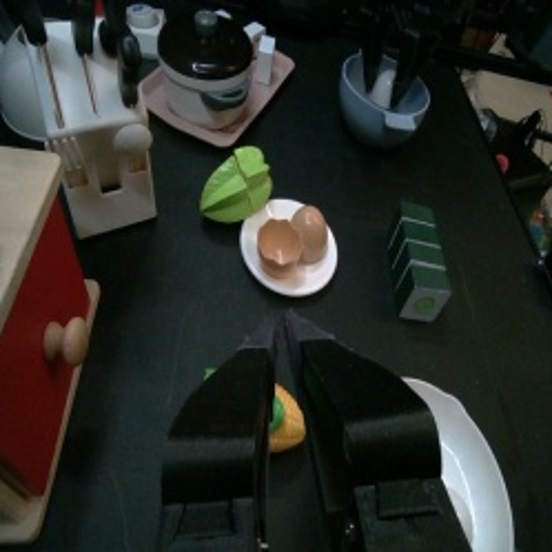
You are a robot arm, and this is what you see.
i need the depth for the spot at pixel (49, 125)
A. 317 millimeters B. 225 millimeters
B
distance camera the spot at pixel (231, 72)
A. 368 millimeters B. 521 millimeters
A
I want to know how far the spot at pixel (158, 362) is from the camera.
A. 271 millimeters B. 557 millimeters C. 1148 millimeters D. 131 millimeters
A
